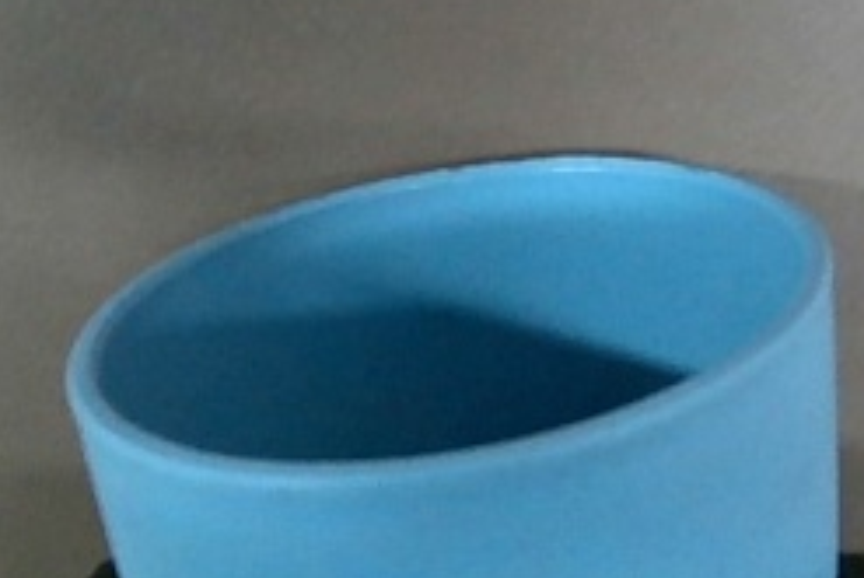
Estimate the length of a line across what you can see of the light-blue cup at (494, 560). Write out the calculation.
True size ≈ 7.0 cm
Edges: (117, 560), (834, 560)
Size in pixels = 834 - 117 = 717 px
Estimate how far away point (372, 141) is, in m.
0.171
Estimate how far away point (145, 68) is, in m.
0.171
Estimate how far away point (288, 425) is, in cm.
16.5
